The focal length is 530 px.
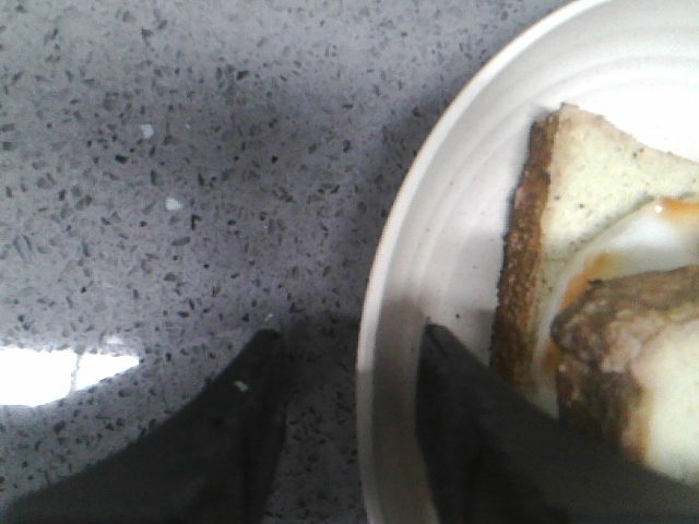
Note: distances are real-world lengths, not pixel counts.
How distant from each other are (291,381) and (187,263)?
3.6cm

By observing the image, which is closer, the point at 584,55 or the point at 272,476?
the point at 272,476

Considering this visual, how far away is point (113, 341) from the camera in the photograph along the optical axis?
0.117 metres

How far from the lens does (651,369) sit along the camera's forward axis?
0.267ft

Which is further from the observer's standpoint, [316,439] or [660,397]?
[316,439]

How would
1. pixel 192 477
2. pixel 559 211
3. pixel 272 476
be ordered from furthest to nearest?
pixel 559 211 → pixel 272 476 → pixel 192 477

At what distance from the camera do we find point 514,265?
131mm

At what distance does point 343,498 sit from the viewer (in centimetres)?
12.7

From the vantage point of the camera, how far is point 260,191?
12.6cm

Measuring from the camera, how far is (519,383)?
121mm

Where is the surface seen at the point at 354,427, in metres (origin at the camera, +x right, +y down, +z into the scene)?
(0.001, 0.045, 0.129)

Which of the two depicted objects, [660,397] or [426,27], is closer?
[660,397]

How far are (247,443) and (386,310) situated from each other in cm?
3.8

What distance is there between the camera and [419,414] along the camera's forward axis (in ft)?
0.369

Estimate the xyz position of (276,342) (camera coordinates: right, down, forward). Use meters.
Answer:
(-0.015, 0.021, 0.110)

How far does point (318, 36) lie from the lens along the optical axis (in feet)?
0.432

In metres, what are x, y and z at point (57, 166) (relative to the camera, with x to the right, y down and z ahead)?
(-0.063, -0.015, 0.116)

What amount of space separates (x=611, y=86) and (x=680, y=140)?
3.0cm

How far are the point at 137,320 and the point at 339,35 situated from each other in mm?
83

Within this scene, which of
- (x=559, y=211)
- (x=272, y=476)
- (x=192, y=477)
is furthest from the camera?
(x=559, y=211)

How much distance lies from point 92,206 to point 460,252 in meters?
0.086

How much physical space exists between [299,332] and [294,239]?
22 mm

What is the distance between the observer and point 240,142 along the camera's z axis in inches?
4.96
